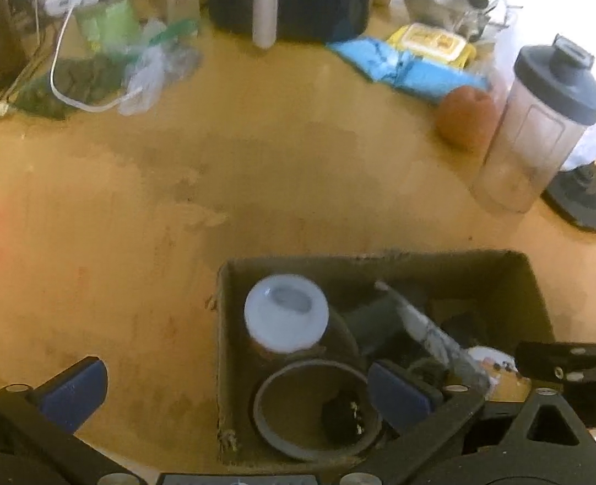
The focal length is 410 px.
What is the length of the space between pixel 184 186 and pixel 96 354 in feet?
0.61

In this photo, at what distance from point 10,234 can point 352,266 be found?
340 millimetres

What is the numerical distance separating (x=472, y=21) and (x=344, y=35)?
20.6 cm

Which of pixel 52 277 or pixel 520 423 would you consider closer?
pixel 520 423

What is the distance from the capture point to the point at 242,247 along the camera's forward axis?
1.181ft

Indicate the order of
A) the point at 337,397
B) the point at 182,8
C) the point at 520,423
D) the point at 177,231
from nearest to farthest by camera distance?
the point at 520,423 < the point at 337,397 < the point at 177,231 < the point at 182,8

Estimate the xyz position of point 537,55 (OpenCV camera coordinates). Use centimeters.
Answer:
(21.2, -16.1, 28.3)

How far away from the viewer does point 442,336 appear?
0.831 feet

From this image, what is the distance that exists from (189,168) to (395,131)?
0.24 meters

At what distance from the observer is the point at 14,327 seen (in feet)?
0.96

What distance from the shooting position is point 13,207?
368 mm

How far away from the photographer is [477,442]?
85mm

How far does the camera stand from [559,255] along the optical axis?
388 millimetres

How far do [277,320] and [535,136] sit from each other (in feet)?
0.91

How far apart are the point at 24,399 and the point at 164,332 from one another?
0.774 ft

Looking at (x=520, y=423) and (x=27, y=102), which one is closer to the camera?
(x=520, y=423)

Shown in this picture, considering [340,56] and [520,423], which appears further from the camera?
[340,56]

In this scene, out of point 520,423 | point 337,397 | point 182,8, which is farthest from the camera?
point 182,8

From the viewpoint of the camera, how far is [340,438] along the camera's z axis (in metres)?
0.26

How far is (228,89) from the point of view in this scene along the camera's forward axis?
19.61 inches

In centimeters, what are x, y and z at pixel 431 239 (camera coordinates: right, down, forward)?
(12.9, -0.4, 38.2)

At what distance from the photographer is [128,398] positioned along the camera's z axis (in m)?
0.27

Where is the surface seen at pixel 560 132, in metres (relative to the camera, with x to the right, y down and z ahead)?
(0.232, -0.097, 0.296)
